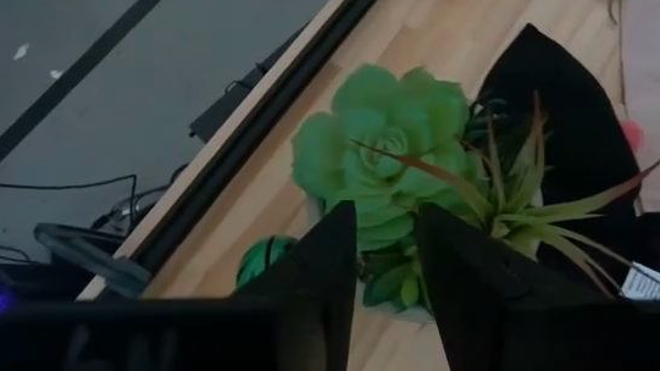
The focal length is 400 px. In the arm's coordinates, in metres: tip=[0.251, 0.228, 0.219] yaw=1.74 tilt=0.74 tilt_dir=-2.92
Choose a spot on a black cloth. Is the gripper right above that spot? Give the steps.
Black cloth: pixel (556, 104)
Going straight down, the gripper lands at: (382, 262)
Error right in the image ~ 0.160 m
Error up in the image ~ 0.147 m
Image right, in the arm's axes = (cos(yaw), sin(yaw)) = (cos(1.74), sin(1.74)) = (-0.168, 0.986)
Image up, in the arm's axes = (-sin(yaw), cos(yaw)) = (-0.986, -0.168)
Move = error right * image right + error up * image up = 0.160 * (-0.168, 0.986) + 0.147 * (-0.986, -0.168) = (-0.172, 0.133) m
Target = tip + move = (0.251, 0.228) + (-0.172, 0.133) = (0.079, 0.361) m
Distance to move = sqrt((-0.172)**2 + 0.133**2) = 0.217 m
Lined up (within 0.02 m)? 0.217 >= 0.02, so no
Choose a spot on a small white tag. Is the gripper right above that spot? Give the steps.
Small white tag: pixel (653, 283)
Going straight down, the gripper lands at: (382, 262)
Error right in the image ~ 0.186 m
Error up in the image ~ -0.004 m
Image right, in the arm's axes = (cos(yaw), sin(yaw)) = (cos(1.74), sin(1.74)) = (-0.168, 0.986)
Image up, in the arm's axes = (-sin(yaw), cos(yaw)) = (-0.986, -0.168)
Move = error right * image right + error up * image up = 0.186 * (-0.168, 0.986) + (-0.004) * (-0.986, -0.168) = (-0.027, 0.184) m
Target = tip + move = (0.251, 0.228) + (-0.027, 0.184) = (0.224, 0.412) m
Distance to move = sqrt((-0.027)**2 + 0.184**2) = 0.186 m
Lined up (within 0.02 m)? 0.186 >= 0.02, so no
